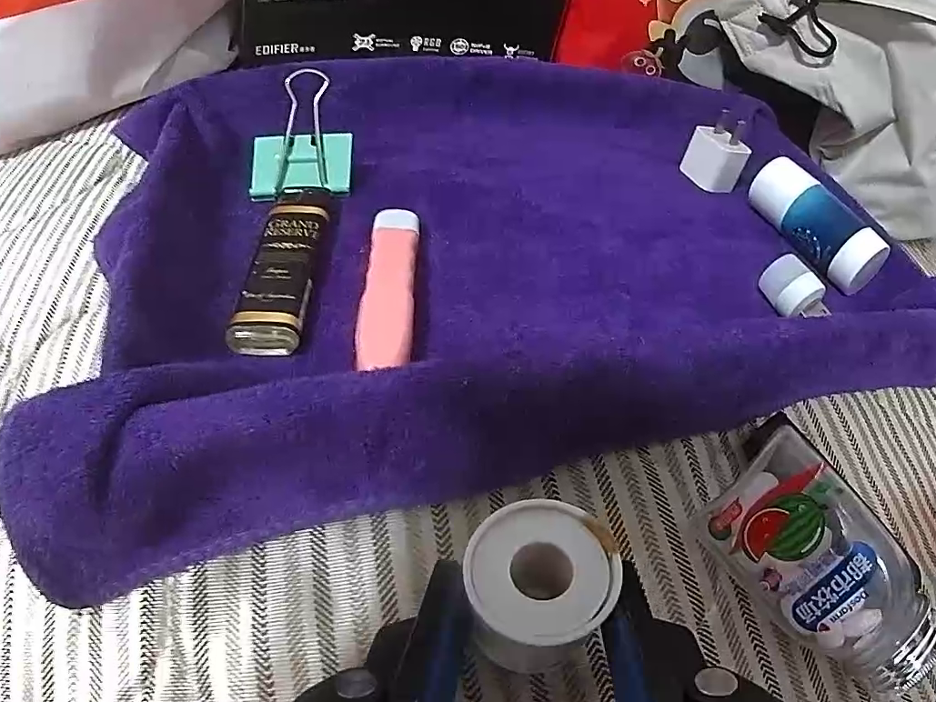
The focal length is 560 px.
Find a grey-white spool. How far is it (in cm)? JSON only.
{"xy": [541, 577], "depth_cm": 10.7}
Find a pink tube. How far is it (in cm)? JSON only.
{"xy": [386, 290], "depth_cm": 16.0}
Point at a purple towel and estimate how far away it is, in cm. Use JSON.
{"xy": [506, 368], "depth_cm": 12.4}
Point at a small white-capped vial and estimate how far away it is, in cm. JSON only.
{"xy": [792, 284], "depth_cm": 20.3}
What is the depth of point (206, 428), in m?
0.101
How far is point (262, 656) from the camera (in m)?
0.110
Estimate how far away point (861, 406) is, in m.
0.205
